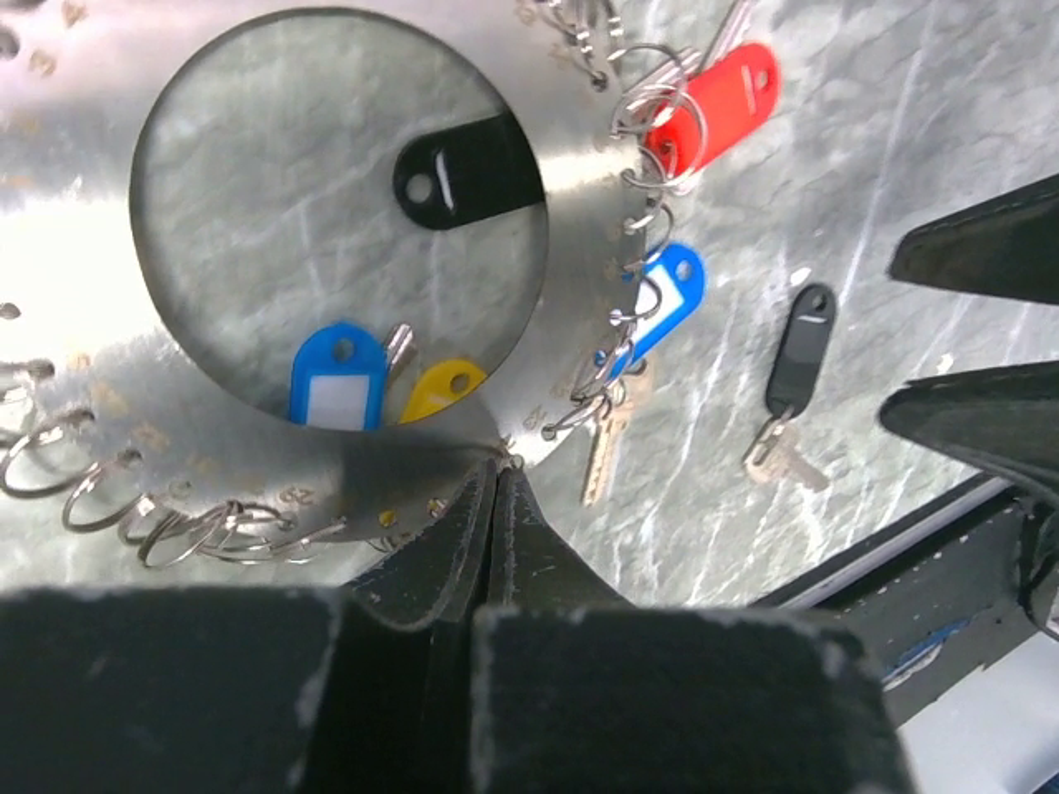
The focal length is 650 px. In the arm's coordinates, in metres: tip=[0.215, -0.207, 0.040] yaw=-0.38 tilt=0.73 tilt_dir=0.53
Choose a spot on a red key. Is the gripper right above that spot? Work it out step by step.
Red key: pixel (737, 91)
Going straight down, the gripper lands at: (467, 447)
Gap right in the image: about 0.083 m
Gap up in the image: about 0.088 m
Image right, in the arm's axes = (cos(yaw), sin(yaw)) = (cos(-0.38), sin(-0.38)) = (0.929, -0.371)
Image up, in the arm's axes = (-sin(yaw), cos(yaw)) = (0.371, 0.929)
Move = gap right * image right + gap up * image up = 0.083 * (0.929, -0.371) + 0.088 * (0.371, 0.929) = (0.110, 0.051) m
Target = tip + move = (0.215, -0.207) + (0.110, 0.051) = (0.325, -0.156) m
Distance to move = sqrt(0.110^2 + 0.051^2) = 0.121 m
Lined up (within 0.02 m)? 0.121 >= 0.02, so no
